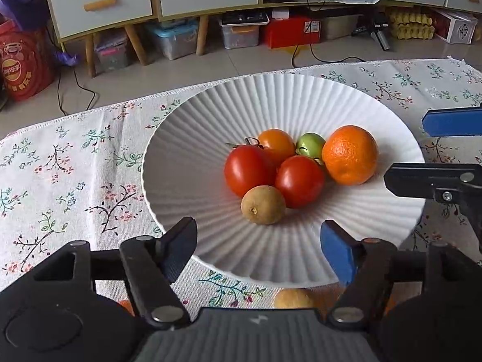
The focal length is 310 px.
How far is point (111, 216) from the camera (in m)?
0.222
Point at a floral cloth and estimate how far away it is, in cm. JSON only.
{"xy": [63, 180], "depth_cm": 25.0}
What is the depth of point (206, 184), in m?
0.224
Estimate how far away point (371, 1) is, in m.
1.095
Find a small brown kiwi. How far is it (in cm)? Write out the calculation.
Location: (262, 204)
Opposite edges: (241, 205), (285, 205)
Apparent span = 285 − 241 = 44 px
Real span ≈ 2.9 cm
Depth = focal length × real span ÷ apparent span = 310 × 2.9 ÷ 44 = 20.4 cm
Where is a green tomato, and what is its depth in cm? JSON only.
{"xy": [310, 145], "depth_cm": 23.4}
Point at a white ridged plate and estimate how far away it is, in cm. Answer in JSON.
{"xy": [186, 154], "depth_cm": 23.6}
